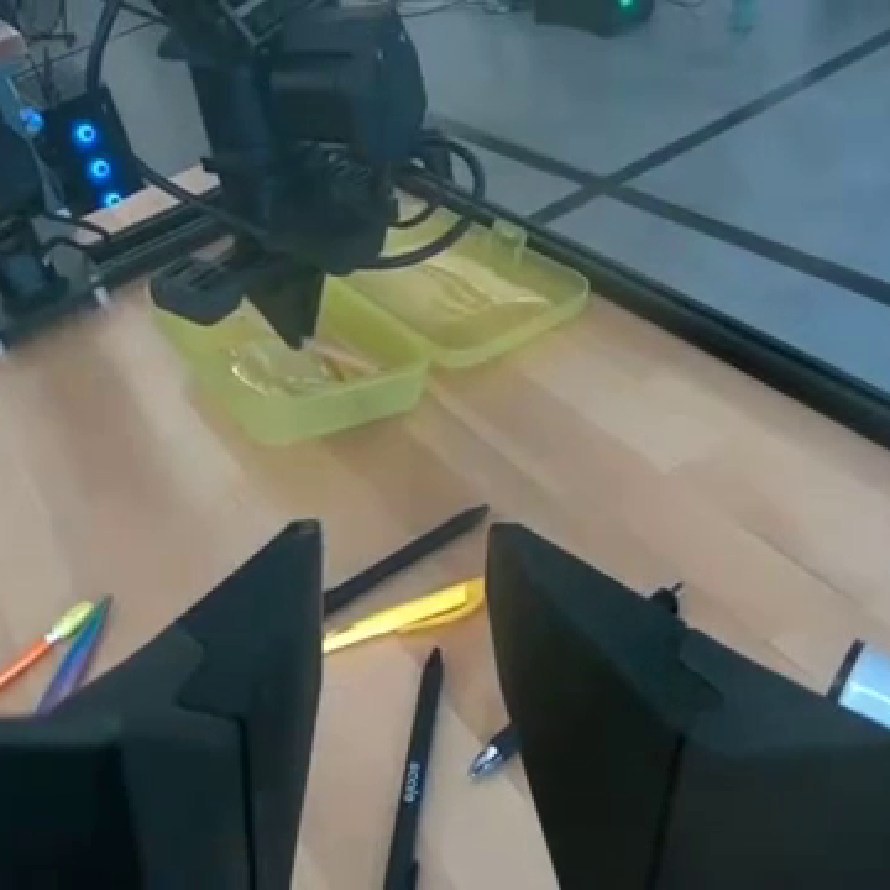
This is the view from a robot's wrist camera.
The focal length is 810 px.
Scanning the photo from right to left, which object comes up first: the dark pen located at (x=414, y=775) or the orange pencil located at (x=72, y=619)?
the dark pen
In a horizontally flipped copy of this photo, which side would the orange pencil located at (x=72, y=619) be on compared with the dark pen located at (x=414, y=775), right or left?
right
